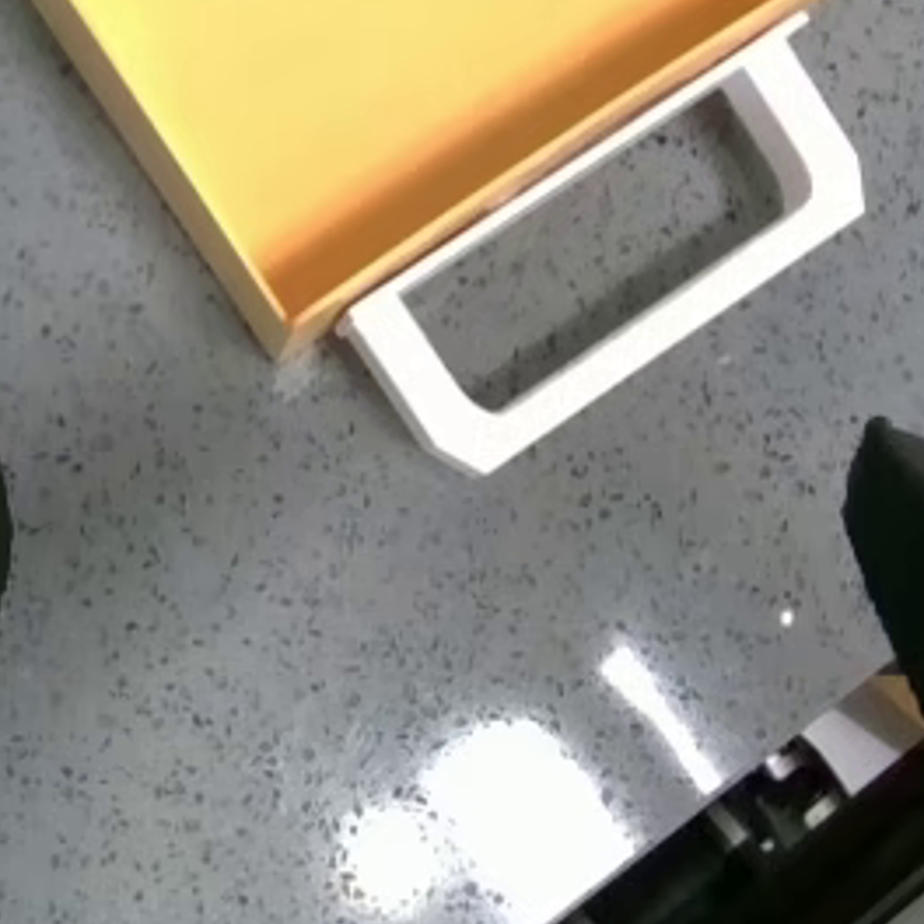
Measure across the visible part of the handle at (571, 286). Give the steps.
Real span ≈ 14.7 cm
Opposite edges: (396, 406), (828, 113)
Span in pixels = √((828 - 396)² + (406 - 113)²) = 522 px
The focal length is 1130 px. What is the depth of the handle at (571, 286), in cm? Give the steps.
Distance from the camera = focal length · real span / span in pixels = 1130 · 14.7 / 522 = 31.8 cm
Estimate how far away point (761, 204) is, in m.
0.346
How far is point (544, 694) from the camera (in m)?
0.332
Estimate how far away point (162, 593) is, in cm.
32.2
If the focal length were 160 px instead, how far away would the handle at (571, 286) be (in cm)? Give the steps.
Distance from the camera = focal length · real span / span in pixels = 160 · 14.7 / 522 = 4.5 cm
